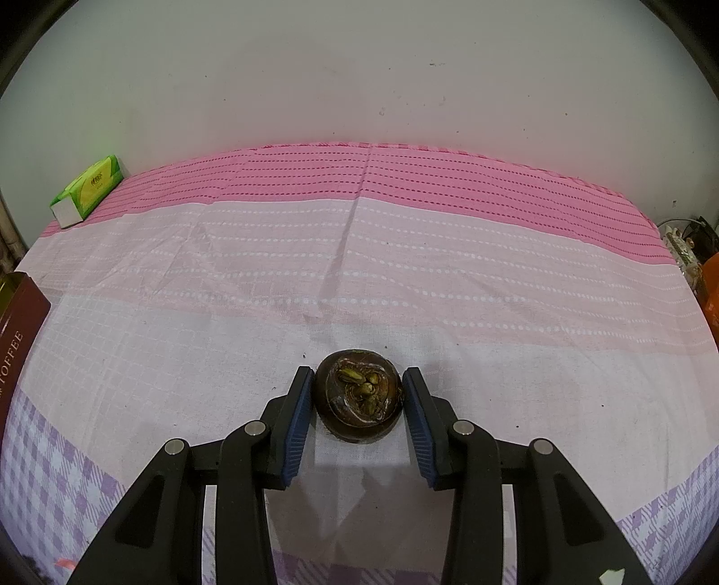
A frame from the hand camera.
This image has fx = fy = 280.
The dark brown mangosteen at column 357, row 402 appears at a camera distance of 4 inches.
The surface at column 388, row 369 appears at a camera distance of 4 inches.
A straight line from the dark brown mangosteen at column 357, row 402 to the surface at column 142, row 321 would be 6 inches long.
